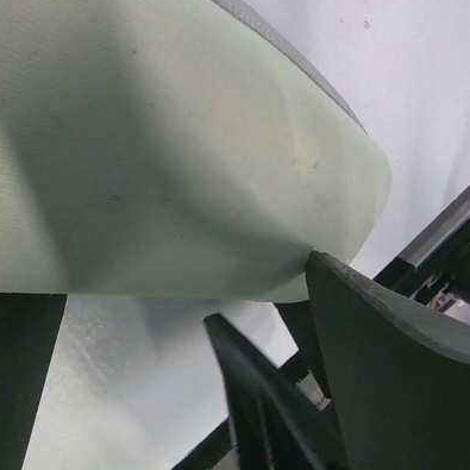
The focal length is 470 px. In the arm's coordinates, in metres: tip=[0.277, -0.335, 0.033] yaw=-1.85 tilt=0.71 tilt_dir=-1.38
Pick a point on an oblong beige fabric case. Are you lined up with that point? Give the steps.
Oblong beige fabric case: pixel (47, 111)
Spot straight below the gripper: (183, 252)
Error right in the image ≈ -0.041 m
Error up in the image ≈ 0.064 m
Image right, in the arm's axes = (cos(yaw), sin(yaw)) = (cos(-1.85), sin(-1.85)) = (-0.276, -0.961)
Image up, in the arm's axes = (-sin(yaw), cos(yaw)) = (0.961, -0.276)
Move = error right × image right + error up × image up = -0.041 × (-0.276, -0.961) + 0.064 × (0.961, -0.276) = (0.073, 0.022) m
Target = tip + move = (0.277, -0.335) + (0.073, 0.022) = (0.350, -0.313) m
Length of the move = √(0.073² + 0.022²) = 0.076 m
Lined up (within 0.02 m)? 0.076 ≥ 0.02, so no
